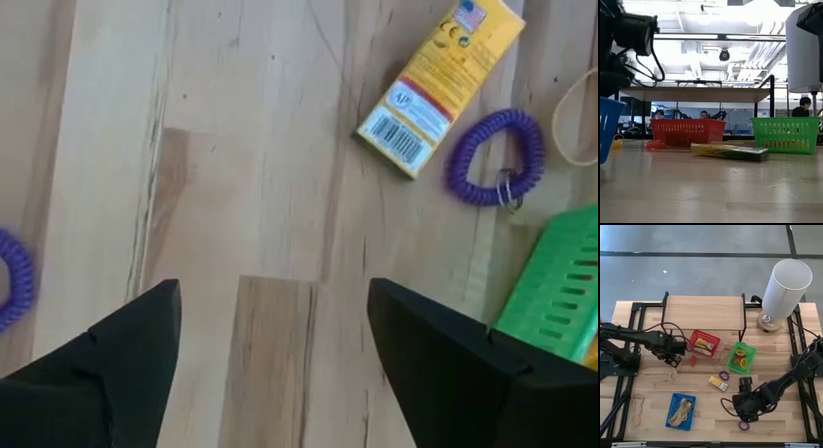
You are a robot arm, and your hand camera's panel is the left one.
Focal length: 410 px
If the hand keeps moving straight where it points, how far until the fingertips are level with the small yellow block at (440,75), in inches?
4.2 inches

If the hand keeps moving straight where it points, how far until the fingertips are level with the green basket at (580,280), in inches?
2.3 inches

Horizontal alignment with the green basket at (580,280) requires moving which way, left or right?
right

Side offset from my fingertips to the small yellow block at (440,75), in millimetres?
81 millimetres right

